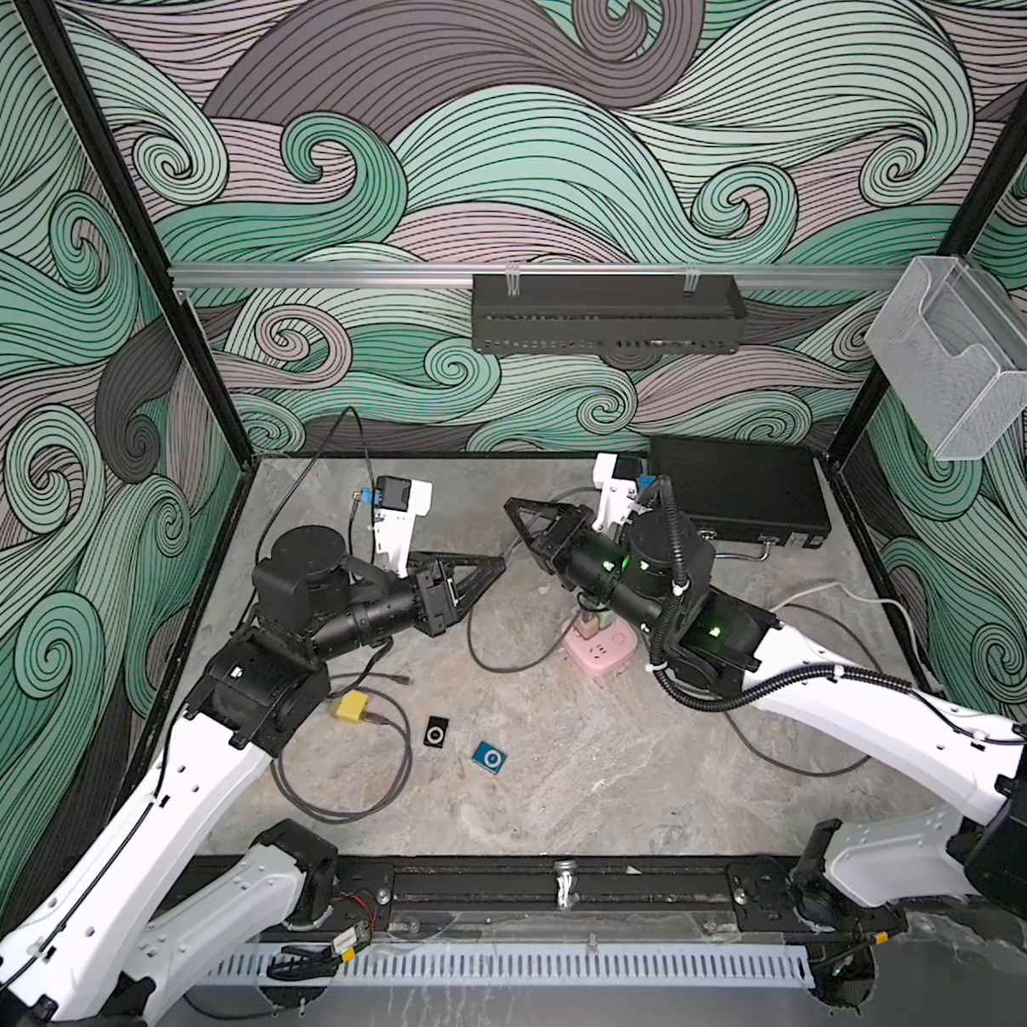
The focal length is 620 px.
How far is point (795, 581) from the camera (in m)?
1.053
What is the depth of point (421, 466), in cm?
122.5
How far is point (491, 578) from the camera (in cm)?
60.6
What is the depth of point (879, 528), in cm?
115.6
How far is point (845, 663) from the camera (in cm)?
49.2
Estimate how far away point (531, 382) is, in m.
1.153
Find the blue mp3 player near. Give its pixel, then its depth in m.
(489, 756), 0.852 m
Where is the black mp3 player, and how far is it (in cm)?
(436, 733), 87.3 cm
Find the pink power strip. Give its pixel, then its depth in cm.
(602, 655), 93.1 cm
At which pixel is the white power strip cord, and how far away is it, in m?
(923, 666), 0.982 m
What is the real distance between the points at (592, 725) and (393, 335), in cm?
71.6
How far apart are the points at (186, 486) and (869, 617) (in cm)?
116.0
